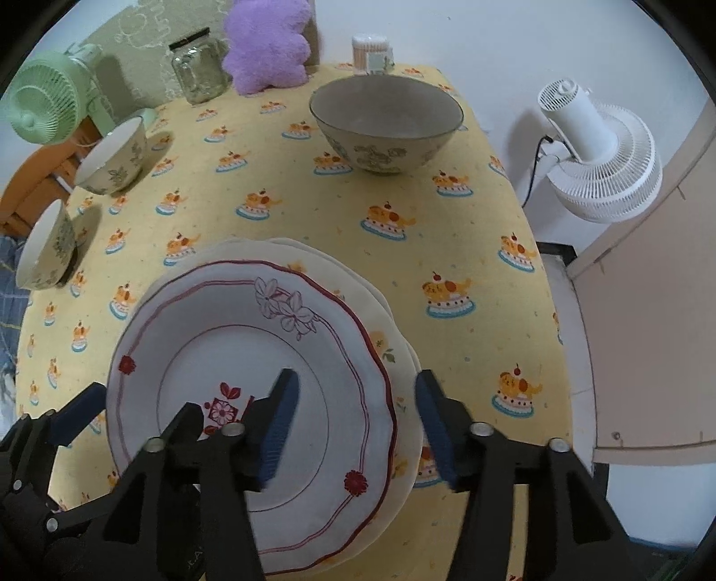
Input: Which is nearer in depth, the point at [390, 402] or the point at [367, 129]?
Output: The point at [390, 402]
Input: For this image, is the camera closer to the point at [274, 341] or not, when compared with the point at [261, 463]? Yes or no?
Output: No
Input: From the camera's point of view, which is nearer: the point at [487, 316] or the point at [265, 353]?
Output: The point at [265, 353]
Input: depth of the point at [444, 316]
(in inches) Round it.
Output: 7 inches
